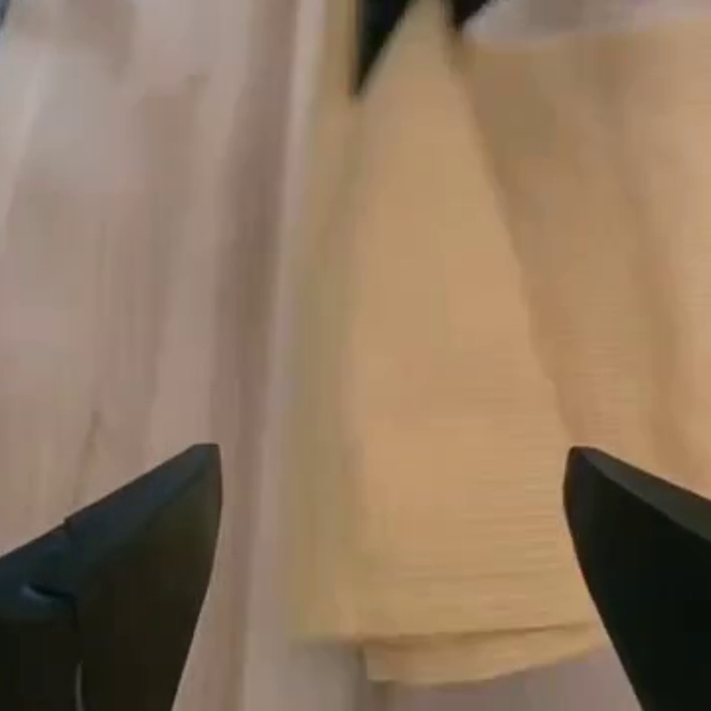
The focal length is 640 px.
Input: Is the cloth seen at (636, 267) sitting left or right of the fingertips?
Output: right
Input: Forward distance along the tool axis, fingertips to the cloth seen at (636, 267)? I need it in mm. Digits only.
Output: 142
